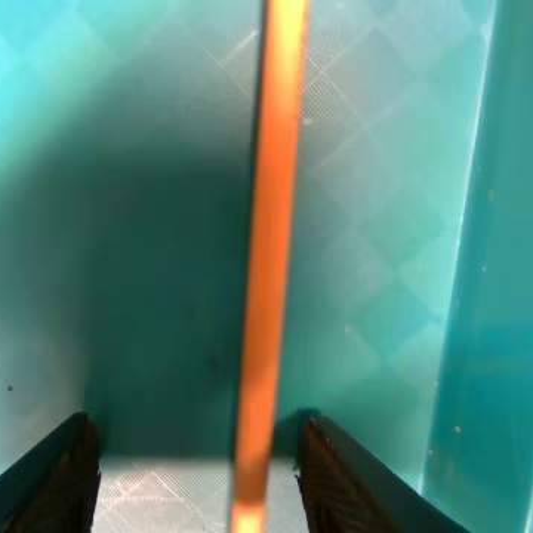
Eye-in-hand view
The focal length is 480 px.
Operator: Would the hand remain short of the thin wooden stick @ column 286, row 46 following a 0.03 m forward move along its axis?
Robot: no
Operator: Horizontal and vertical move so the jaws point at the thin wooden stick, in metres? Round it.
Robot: right by 0.02 m and up by 0.07 m
